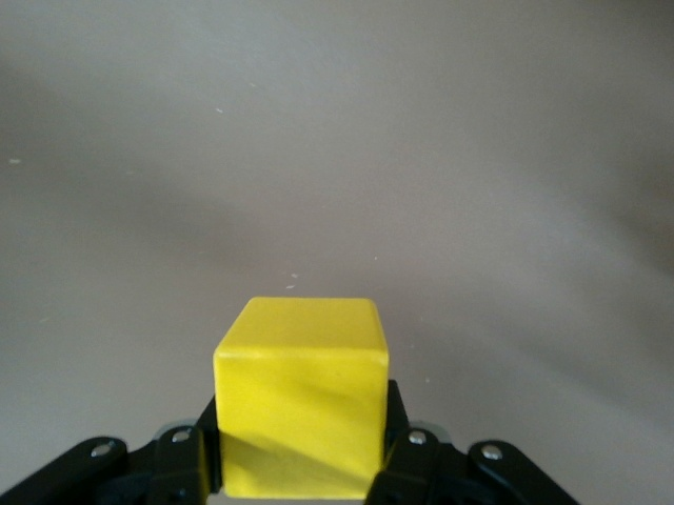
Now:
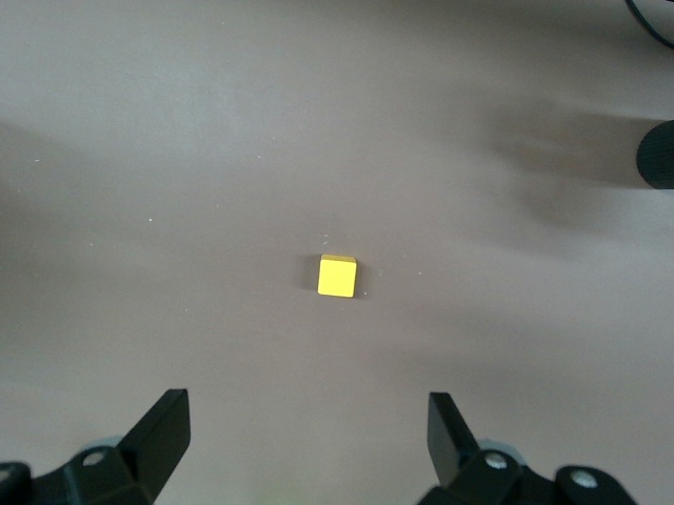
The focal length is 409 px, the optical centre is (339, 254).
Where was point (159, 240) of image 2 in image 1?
[22, 194]
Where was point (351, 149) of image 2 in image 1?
[379, 143]
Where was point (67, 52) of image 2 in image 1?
out of view
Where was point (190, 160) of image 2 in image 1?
[101, 76]
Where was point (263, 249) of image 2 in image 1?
[187, 262]
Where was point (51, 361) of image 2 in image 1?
out of view
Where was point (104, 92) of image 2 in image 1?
out of view
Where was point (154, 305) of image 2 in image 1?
out of view
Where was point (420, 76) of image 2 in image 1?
[543, 50]
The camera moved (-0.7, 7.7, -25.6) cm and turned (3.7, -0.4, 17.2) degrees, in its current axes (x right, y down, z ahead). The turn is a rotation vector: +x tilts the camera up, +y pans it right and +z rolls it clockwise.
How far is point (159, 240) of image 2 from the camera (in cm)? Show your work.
Same point in image 1: (22, 194)
Lens distortion: small
Corrected for the turn = (22, 194) rotated by (-3.7, 0.4, -17.2) degrees = (27, 316)
Parallax in x = 27 - 159 = -132 px
Pixels from centre = 27 - 339 = -312 px
Depth = (focal length * move right - pixels from centre * move ahead) / parallax = (409 * (-0.7) - (-312) * (-25.6)) / (-132) = (-286.3 - 7987.2) / (-132) = -8273.5 / (-132) = 62.7 cm
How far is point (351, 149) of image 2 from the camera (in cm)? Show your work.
Same point in image 1: (379, 143)
Lens distortion: small
Corrected for the turn = (379, 143) rotated by (-3.7, 0.4, -17.2) degrees = (351, 163)
Parallax in y = 163 - 149 = 14 px
Pixels from centre = 163 - 254 = -91 px
Depth = (focal length * move down - pixels from centre * move ahead) / parallax = (409 * 7.7 - (-91) * (-25.6)) / 14 = (3149.3 - 2329.6) / 14 = 819.7 / 14 = 58.6 cm
